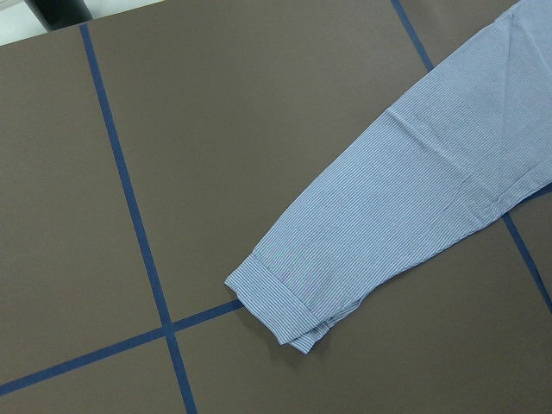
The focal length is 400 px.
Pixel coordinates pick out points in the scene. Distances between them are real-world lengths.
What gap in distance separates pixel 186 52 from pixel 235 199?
0.669 feet

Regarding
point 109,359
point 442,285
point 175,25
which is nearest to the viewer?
point 109,359

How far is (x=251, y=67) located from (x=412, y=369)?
1.300 ft

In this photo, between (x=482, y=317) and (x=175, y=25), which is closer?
(x=482, y=317)

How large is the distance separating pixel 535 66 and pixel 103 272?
587 millimetres

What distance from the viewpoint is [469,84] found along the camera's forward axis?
0.508 metres

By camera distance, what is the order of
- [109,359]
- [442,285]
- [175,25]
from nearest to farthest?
[109,359] → [442,285] → [175,25]

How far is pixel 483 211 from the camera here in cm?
46.5

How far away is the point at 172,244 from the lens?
1.458ft

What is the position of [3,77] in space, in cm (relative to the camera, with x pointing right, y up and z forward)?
(-33.4, 16.2, 48.9)

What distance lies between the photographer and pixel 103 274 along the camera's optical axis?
1.421ft

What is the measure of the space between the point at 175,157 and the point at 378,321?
293mm

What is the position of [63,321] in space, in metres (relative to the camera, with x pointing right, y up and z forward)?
(-0.223, -0.117, 0.420)

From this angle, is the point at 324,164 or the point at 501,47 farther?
the point at 501,47

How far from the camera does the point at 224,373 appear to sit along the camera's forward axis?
41.2cm

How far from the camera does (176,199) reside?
1.500 feet

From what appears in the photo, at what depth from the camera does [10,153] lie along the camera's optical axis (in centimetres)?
46.4

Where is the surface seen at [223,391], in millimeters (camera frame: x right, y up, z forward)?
(-53, -185, 408)

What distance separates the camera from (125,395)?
1.325ft

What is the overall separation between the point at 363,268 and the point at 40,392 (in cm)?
35.7

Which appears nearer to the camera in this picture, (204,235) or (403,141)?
(204,235)

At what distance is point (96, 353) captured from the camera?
41.3 cm

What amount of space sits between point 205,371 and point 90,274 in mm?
161
